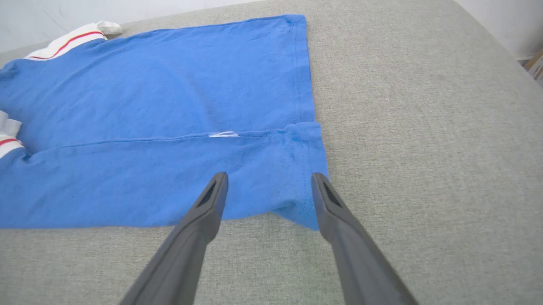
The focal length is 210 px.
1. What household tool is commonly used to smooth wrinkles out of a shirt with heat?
An iron
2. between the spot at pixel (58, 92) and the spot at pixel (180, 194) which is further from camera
The more distant is the spot at pixel (58, 92).
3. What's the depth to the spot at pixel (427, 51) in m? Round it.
It's roughly 0.24 meters from the lens.
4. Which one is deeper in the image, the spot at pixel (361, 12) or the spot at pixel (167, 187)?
The more distant is the spot at pixel (361, 12).
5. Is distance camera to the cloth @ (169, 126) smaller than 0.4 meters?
yes
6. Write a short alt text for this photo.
Two dark gripper fingers reach toward a blue cloth lying on a grey-green surface.
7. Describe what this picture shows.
A blue cloth with a folded edge lies on a grey-green woven-looking surface, with white and red striped fabric at the left and two dark gripper fingers in the foreground.
